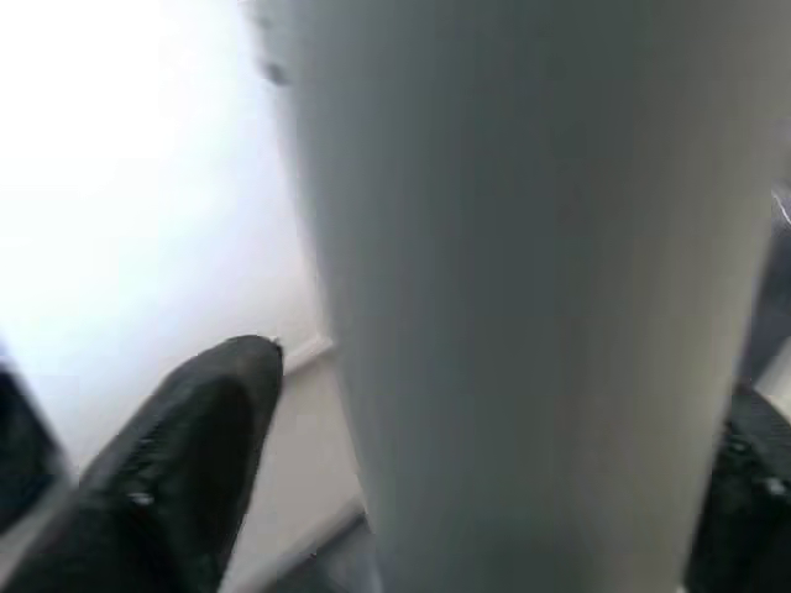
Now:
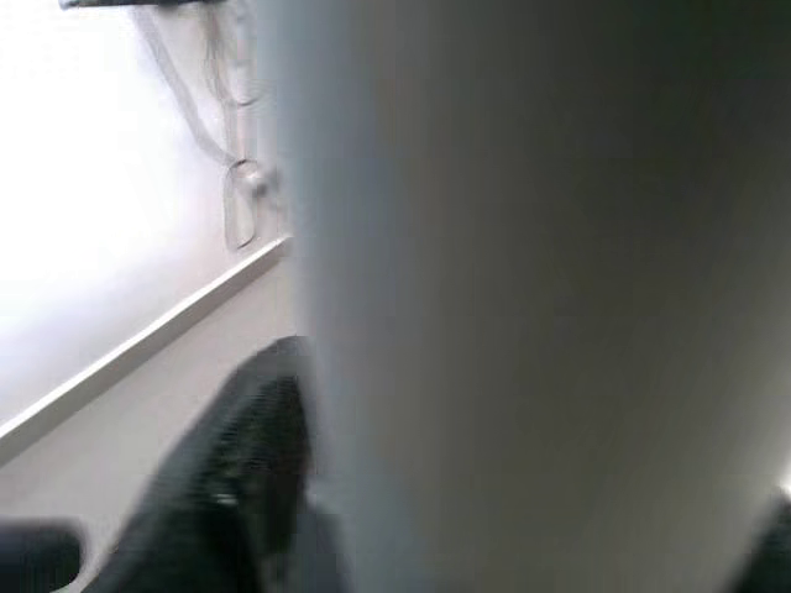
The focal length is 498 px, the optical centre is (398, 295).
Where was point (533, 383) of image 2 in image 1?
out of view
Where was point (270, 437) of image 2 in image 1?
on the gripper
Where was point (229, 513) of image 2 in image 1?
on the gripper
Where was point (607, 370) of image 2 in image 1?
out of view
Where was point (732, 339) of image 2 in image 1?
out of view
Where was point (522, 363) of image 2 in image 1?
out of view
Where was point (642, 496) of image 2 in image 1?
out of view
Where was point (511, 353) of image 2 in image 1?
out of view
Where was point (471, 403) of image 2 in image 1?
out of view
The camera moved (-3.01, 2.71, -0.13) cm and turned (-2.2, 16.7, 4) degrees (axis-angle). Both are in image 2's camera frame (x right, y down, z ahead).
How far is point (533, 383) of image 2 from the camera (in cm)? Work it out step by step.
Match in image 1: out of view, so can't triangulate
Estimated depth: about 5.0 cm
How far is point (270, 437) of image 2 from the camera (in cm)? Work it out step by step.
Match in image 1: it moves with the camera, so can't triangulate
Estimated depth: about 6.3 cm
